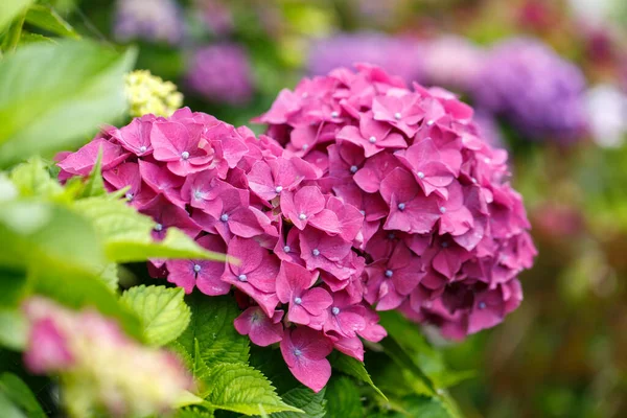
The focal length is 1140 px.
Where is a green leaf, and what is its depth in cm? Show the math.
Pixel: (136, 233)
Edge pixels: (74, 208), (223, 259)
Apparent size = sqrt((223 - 74)^2 + (259 - 208)^2) = 157 px
Physical size ≈ 6.1 cm
Distance from the camera = focal length * physical size / apparent size = 1140 * 6.1 / 157 = 44.3 cm
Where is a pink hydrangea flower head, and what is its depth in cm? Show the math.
Pixel: (403, 202)
Edge pixels: (316, 78), (491, 325)
Apparent size = sqrt((491 - 316)^2 + (325 - 78)^2) = 303 px
Physical size ≈ 15.6 cm
Distance from the camera = focal length * physical size / apparent size = 1140 * 15.6 / 303 = 58.7 cm
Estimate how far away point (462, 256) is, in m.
0.585
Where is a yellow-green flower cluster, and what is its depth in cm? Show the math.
Pixel: (151, 94)
Edge pixels: (126, 85), (180, 107)
Apparent size = sqrt((180 - 126)^2 + (107 - 85)^2) = 58 px
Physical size ≈ 3.3 cm
Distance from the camera = focal length * physical size / apparent size = 1140 * 3.3 / 58 = 64.9 cm
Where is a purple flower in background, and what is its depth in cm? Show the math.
Pixel: (366, 53)
Edge pixels: (309, 51), (419, 55)
Apparent size = sqrt((419 - 309)^2 + (55 - 51)^2) = 110 px
Physical size ≈ 14.7 cm
Distance from the camera = focal length * physical size / apparent size = 1140 * 14.7 / 110 = 152.3 cm
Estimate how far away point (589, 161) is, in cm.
199.3
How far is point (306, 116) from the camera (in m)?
0.611
